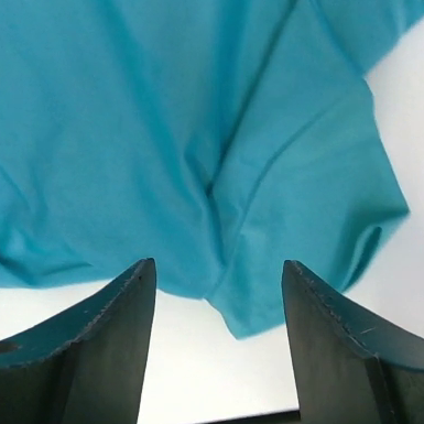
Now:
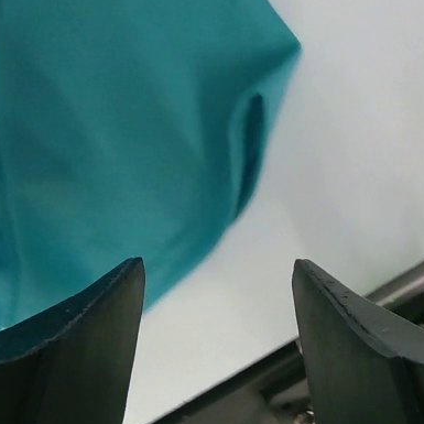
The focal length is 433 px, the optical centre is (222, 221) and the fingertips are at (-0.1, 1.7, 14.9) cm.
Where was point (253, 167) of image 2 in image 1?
[362, 266]
